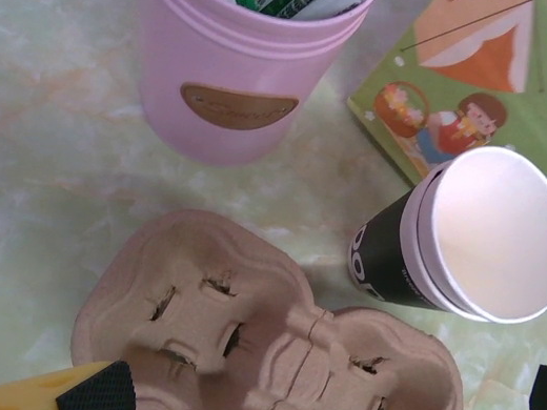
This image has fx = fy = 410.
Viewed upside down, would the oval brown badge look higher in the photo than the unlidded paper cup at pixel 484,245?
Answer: No
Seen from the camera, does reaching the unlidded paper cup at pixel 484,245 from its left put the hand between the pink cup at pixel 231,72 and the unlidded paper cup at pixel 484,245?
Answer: Yes
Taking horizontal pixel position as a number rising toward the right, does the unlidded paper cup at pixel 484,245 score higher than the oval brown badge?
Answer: Yes
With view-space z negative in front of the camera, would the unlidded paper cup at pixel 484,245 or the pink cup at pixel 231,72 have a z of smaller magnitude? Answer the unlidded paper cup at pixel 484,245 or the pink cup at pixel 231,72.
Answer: The pink cup
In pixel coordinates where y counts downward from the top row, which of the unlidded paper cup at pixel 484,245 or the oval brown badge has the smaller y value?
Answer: The oval brown badge
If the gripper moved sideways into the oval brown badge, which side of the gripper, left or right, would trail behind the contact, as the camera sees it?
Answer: Right
